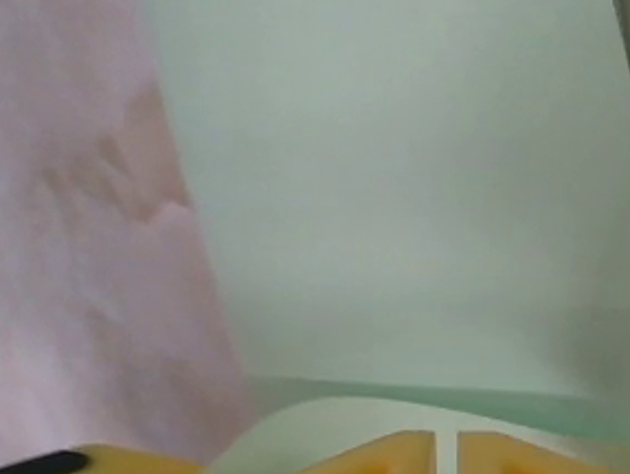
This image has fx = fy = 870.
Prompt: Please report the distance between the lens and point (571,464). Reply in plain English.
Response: Along the camera's viewing axis, point (571,464) is 3.1 inches out.

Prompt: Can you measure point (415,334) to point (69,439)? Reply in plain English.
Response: Straight-line distance, point (415,334) to point (69,439): 6.2 inches.

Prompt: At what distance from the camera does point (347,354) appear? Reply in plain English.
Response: Point (347,354) appears at a camera distance of 5.5 inches.

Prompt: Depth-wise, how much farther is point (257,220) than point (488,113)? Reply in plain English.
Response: Seen from the camera, point (257,220) lies further off than point (488,113) by about 1.9 inches.

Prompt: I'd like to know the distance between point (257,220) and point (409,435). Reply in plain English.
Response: The distance of point (257,220) from point (409,435) is about 2.8 inches.

